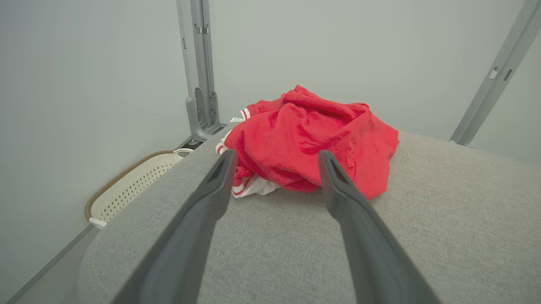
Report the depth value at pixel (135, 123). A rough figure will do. 57 cm
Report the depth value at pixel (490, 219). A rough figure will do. 23 cm
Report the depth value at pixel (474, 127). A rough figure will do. 63 cm
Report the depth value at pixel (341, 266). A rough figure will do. 19 cm
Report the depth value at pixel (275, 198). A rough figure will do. 25 cm
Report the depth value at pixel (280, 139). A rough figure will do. 22 cm
